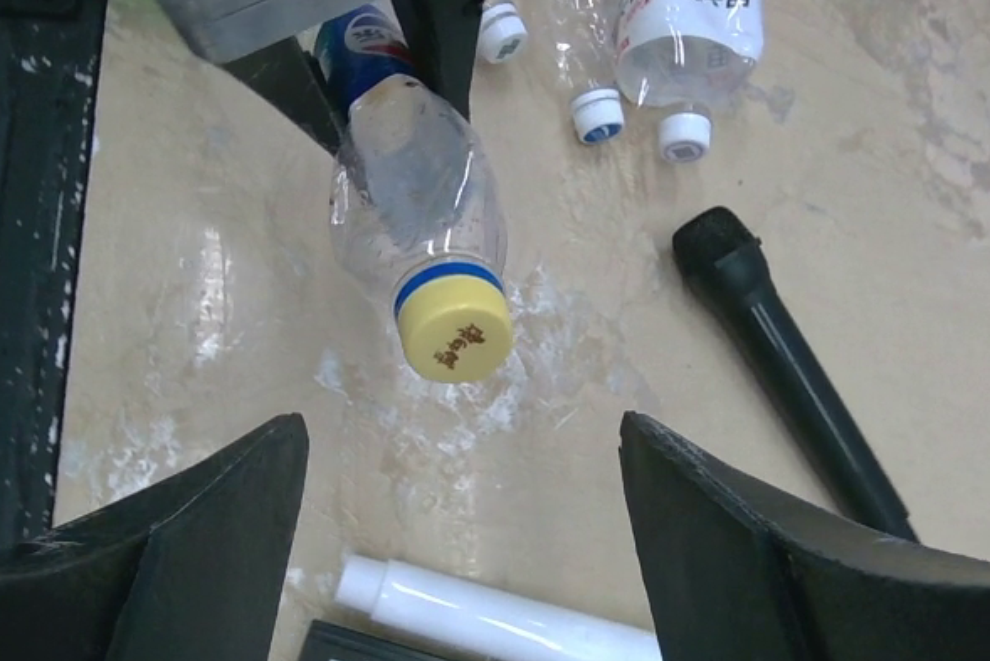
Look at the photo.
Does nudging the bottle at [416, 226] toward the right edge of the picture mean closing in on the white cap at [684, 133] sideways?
yes

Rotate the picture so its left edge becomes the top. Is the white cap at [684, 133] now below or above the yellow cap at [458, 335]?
below

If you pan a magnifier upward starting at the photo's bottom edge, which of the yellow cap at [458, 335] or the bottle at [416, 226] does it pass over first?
the yellow cap

